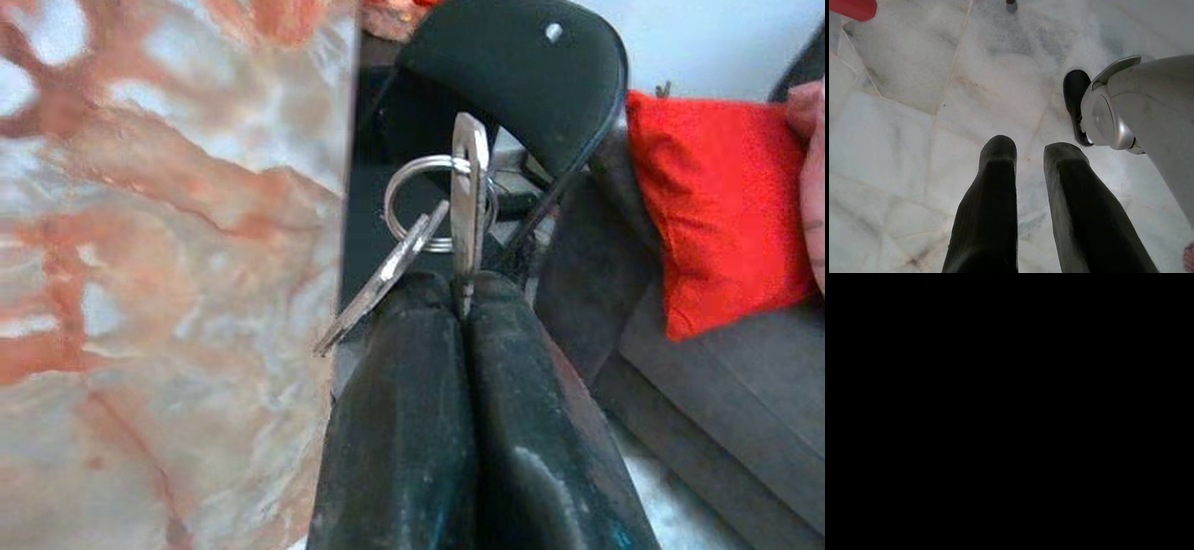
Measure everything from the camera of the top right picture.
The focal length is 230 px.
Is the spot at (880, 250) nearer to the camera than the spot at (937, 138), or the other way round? The spot at (937, 138)
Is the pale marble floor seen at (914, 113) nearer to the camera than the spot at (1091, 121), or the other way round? The spot at (1091, 121)
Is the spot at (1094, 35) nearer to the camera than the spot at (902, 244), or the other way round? The spot at (1094, 35)
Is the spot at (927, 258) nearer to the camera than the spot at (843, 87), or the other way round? The spot at (843, 87)
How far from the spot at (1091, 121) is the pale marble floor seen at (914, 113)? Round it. 49 centimeters
